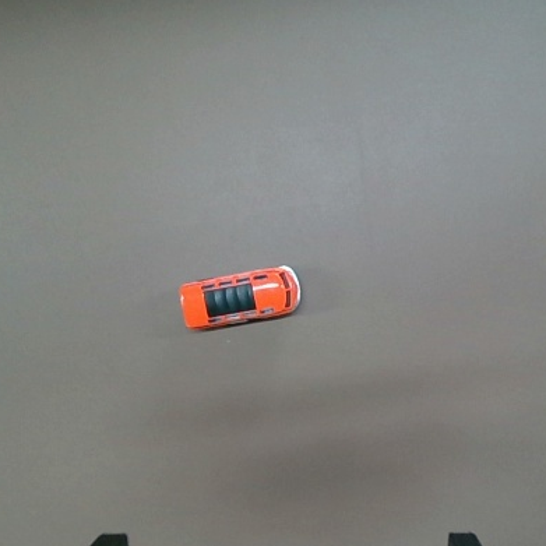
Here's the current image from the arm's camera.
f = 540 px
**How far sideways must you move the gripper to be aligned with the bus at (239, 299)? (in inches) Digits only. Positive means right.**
-3.0

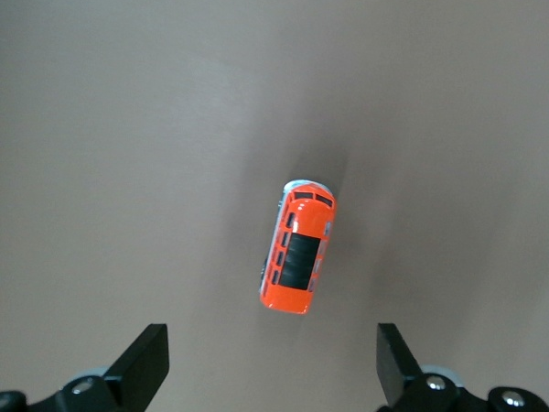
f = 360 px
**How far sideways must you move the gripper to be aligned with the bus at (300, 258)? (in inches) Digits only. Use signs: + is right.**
0.6

